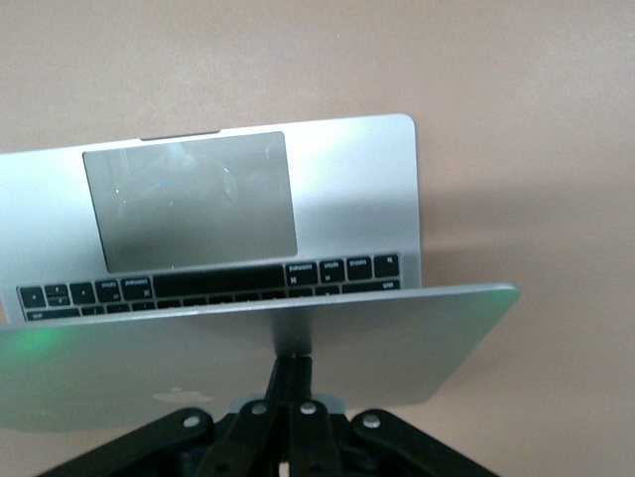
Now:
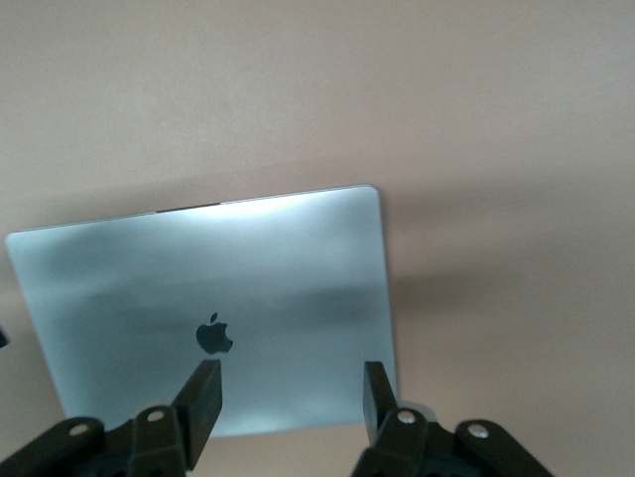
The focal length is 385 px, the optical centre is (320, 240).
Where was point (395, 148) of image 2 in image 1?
[435, 72]
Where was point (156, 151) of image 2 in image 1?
[144, 64]
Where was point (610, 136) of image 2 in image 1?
out of view
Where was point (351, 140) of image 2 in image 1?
[383, 60]
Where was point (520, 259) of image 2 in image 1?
[575, 214]
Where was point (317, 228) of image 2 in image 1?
[337, 165]
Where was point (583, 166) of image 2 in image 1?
out of view
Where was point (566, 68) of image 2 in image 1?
out of view
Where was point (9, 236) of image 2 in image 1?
out of view
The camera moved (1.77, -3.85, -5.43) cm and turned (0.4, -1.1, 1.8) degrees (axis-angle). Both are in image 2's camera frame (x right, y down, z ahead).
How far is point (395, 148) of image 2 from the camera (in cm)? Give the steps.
Same point in image 1: (435, 72)
Lens distortion: small
Corrected for the turn = (435, 72) rotated by (-0.4, 1.1, -1.8) degrees = (437, 71)
Shift in y = 71 − 148 = -77 px
Pixels from centre = 71 − 240 = -169 px
Depth = (focal length × move down − pixels from centre × move ahead) ÷ shift = (385 × (-3.85) − (-169) × (-5.43)) ÷ (-77) = (-1482.25 − 917.67) ÷ (-77) = -2399.92 ÷ (-77) = 31.2 cm
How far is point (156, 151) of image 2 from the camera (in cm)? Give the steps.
Same point in image 1: (144, 64)
Lens distortion: small
Corrected for the turn = (144, 64) rotated by (-0.4, 1.1, -1.8) degrees = (148, 74)
Shift in y = 74 − 151 = -77 px
Pixels from centre = 74 − 240 = -166 px
Depth = (focal length × move down − pixels from centre × move ahead) ÷ shift = (385 × (-3.85) − (-166) × (-5.43)) ÷ (-77) = (-1482.25 − 901.38) ÷ (-77) = -2383.63 ÷ (-77) = 31.0 cm
